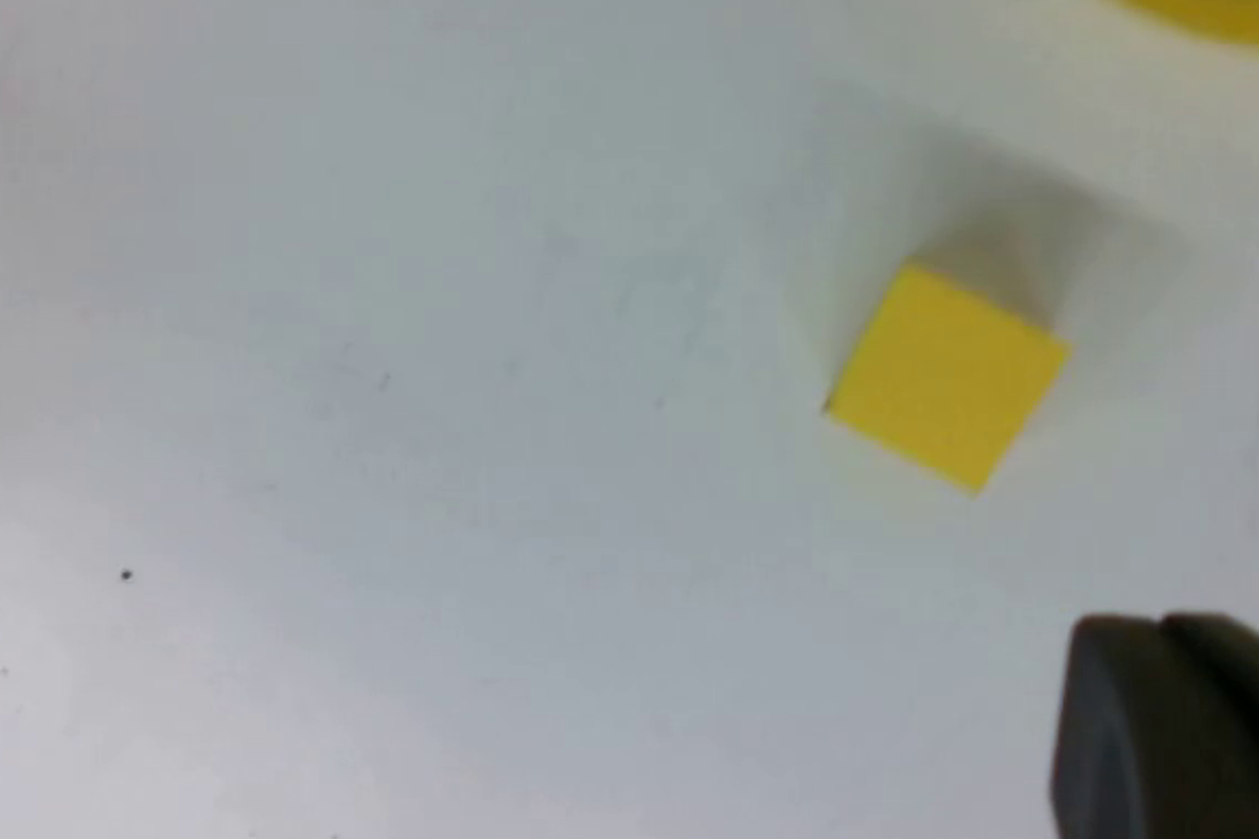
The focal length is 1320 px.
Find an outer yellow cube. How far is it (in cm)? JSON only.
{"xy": [947, 375], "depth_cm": 25.4}
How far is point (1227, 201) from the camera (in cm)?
27.9
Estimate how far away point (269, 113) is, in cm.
31.2
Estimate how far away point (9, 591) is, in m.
0.34
